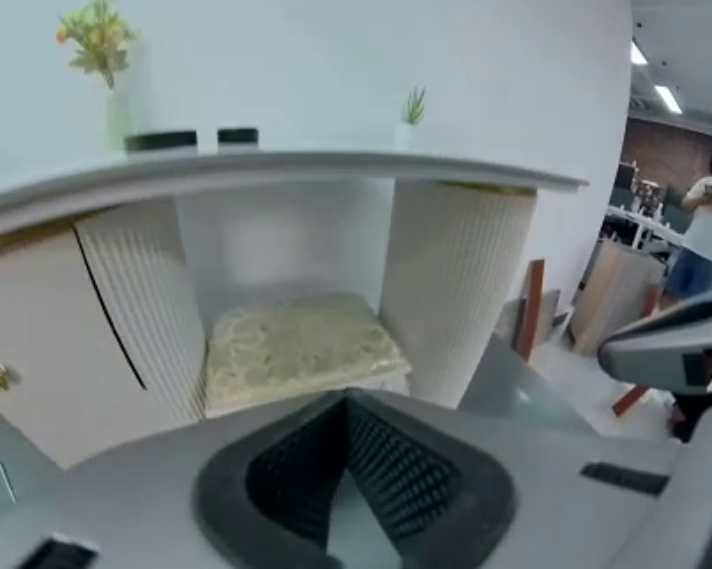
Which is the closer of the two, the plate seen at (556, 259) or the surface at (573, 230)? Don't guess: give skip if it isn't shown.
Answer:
skip
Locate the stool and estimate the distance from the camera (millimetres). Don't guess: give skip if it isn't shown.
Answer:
(295, 341), 468 mm
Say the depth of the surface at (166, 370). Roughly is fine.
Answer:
Its depth is about 313 mm.
